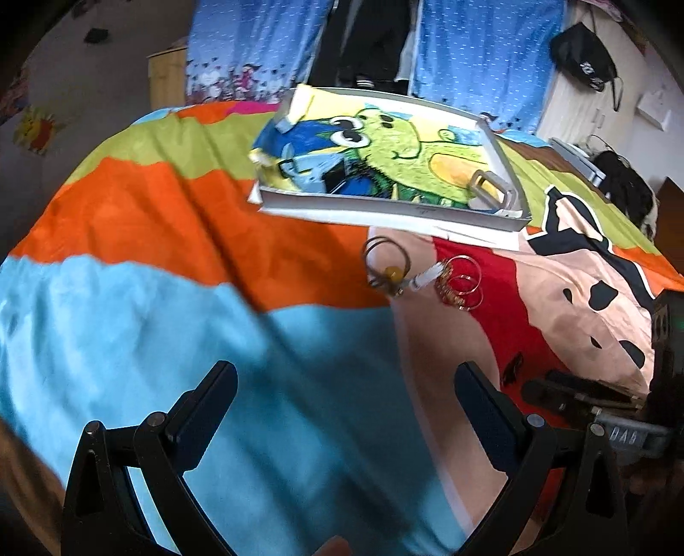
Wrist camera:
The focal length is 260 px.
Of the spot at pixel (357, 80) and the spot at pixel (264, 300), which lies nearer to the camera? Answer in a sentence. That would be the spot at pixel (264, 300).
nearer the camera? the spot at pixel (299, 418) or the spot at pixel (215, 262)
Answer in a sentence. The spot at pixel (299, 418) is the nearer one.
From this vantage point, how far off is the spot at pixel (349, 327)? Tell me briefly. About 189 mm.
What's farther from the viewpoint: the spot at pixel (278, 227) or the spot at pixel (442, 182)? Tell me briefly. The spot at pixel (442, 182), by depth.
